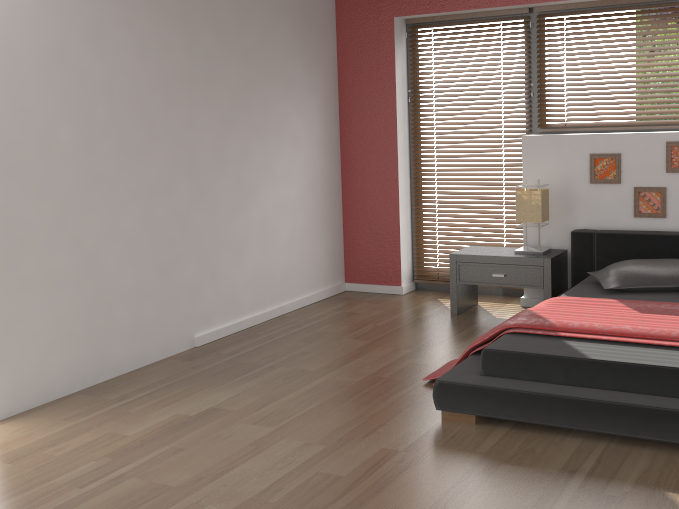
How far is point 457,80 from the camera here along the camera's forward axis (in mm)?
6569

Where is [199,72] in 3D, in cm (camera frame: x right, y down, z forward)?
(-86, -111, 537)

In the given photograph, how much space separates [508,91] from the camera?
21.0ft

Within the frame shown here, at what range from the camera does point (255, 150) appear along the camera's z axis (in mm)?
5928

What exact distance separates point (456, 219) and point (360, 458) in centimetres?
343

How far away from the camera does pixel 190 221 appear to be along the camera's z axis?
5370 millimetres

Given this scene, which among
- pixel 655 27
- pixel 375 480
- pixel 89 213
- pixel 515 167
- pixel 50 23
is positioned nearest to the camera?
pixel 375 480

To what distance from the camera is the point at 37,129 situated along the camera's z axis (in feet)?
14.1

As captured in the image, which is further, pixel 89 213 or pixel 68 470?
pixel 89 213

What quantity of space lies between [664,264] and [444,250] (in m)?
1.98

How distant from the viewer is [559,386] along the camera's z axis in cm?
381

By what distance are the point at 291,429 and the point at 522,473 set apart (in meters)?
1.07

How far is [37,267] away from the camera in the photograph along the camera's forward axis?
4360mm

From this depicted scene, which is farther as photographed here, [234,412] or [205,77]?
[205,77]

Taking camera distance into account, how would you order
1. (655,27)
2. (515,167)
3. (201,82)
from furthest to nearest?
(515,167), (655,27), (201,82)

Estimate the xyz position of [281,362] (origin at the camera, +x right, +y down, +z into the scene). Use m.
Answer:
(-0.33, 0.61, 5.05)

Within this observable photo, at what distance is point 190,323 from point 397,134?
89.3 inches

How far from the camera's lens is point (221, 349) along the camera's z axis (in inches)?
212

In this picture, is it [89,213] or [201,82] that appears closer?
[89,213]

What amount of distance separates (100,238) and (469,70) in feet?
10.3

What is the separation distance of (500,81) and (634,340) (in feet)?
9.85

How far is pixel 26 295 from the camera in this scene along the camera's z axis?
431 cm

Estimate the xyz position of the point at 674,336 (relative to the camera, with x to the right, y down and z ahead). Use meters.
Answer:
(1.48, 0.36, 3.93)
